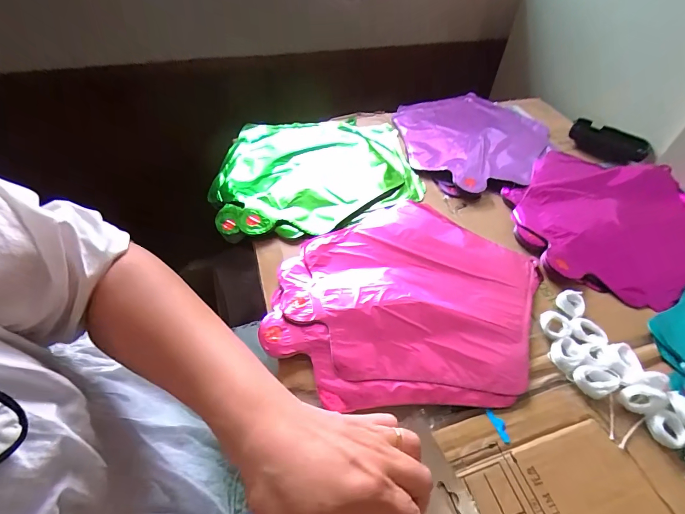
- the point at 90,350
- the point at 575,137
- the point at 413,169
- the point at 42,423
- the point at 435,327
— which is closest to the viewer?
the point at 42,423

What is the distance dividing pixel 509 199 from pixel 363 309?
264 mm

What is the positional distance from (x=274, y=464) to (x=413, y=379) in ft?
0.47

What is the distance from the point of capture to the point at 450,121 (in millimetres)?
601

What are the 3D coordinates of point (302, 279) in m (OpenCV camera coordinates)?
(-0.041, 0.023, 0.365)

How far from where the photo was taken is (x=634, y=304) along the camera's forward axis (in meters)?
0.38

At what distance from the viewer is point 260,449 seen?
20.4 cm

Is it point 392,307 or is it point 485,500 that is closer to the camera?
point 485,500

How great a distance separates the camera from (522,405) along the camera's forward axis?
0.972ft

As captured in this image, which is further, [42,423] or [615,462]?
[615,462]

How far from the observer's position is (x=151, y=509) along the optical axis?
0.943 feet

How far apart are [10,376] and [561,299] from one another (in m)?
0.44

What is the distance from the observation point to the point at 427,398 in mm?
297

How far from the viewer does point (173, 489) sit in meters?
0.31

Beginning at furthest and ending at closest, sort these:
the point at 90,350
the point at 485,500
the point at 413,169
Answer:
1. the point at 413,169
2. the point at 90,350
3. the point at 485,500

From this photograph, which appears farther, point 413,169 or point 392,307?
point 413,169

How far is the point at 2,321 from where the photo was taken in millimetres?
209

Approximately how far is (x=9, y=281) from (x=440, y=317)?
0.32 metres

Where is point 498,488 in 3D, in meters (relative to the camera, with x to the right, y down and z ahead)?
(0.114, 0.170, 0.261)

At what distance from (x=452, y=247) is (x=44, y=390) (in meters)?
0.37

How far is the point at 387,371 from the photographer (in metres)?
0.31

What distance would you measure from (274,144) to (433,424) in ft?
1.42

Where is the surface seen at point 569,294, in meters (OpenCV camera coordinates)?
(0.233, 0.039, 0.365)
